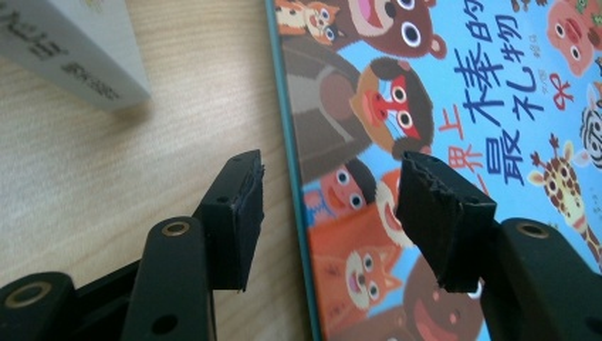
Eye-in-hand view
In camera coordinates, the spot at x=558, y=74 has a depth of 7.4 inches.
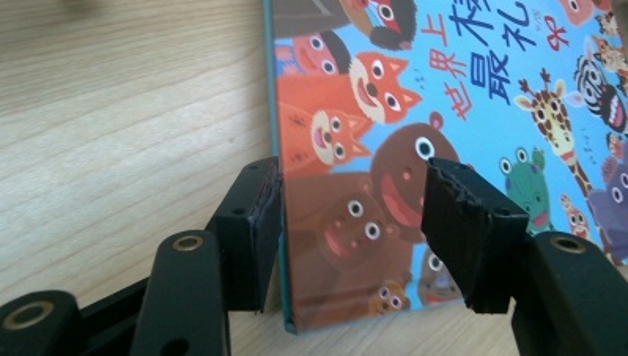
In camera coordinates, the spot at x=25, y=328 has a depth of 2.0 inches.
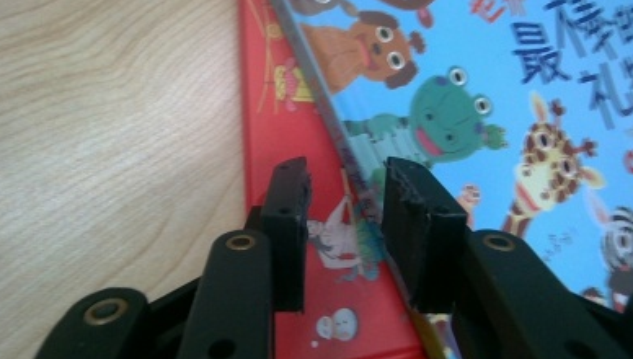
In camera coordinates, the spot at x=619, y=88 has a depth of 6.5 inches.
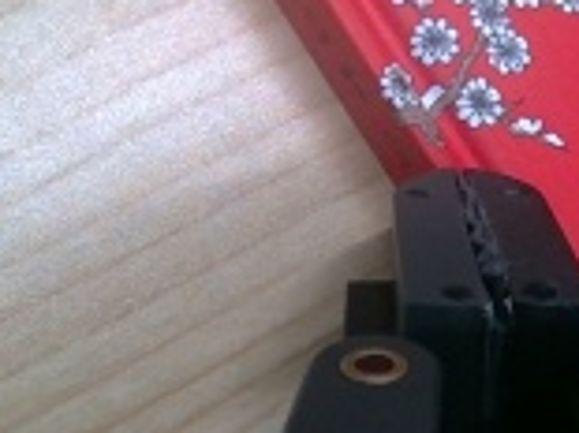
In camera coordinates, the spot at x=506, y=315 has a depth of 2.9 inches.
